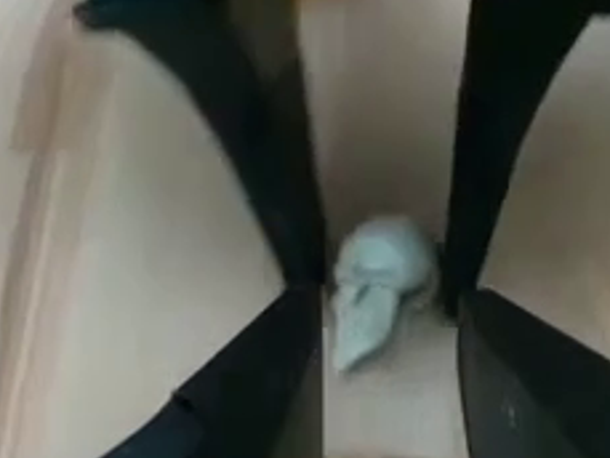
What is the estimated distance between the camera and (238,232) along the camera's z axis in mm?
199

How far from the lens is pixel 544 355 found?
3.37 inches

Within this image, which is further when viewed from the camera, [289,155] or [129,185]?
[129,185]

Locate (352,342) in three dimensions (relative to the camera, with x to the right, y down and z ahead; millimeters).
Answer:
(10, 24, 183)

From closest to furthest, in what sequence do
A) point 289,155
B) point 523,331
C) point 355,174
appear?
point 523,331 → point 289,155 → point 355,174

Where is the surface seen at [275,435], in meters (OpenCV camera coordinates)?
(-0.002, 0.016, 0.069)

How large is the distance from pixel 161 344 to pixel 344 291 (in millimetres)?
42

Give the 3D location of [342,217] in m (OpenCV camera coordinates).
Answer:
(0.008, -0.003, 0.197)

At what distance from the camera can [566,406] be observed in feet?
0.25

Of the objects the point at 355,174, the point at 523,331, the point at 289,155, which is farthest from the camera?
the point at 355,174

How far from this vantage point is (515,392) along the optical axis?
8.3 cm

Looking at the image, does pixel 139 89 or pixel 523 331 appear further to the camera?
pixel 139 89

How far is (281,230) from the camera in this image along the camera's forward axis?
17.8 cm

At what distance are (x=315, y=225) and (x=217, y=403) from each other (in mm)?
109

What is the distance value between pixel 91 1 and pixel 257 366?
0.09 meters

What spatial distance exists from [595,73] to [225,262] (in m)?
0.10

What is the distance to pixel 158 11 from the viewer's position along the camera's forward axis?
147 mm

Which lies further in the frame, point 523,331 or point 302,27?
point 302,27

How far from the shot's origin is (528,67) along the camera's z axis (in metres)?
0.15

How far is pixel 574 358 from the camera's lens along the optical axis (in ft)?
0.28

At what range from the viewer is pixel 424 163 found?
199 mm

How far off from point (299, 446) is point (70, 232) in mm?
138

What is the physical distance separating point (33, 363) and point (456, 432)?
0.307ft
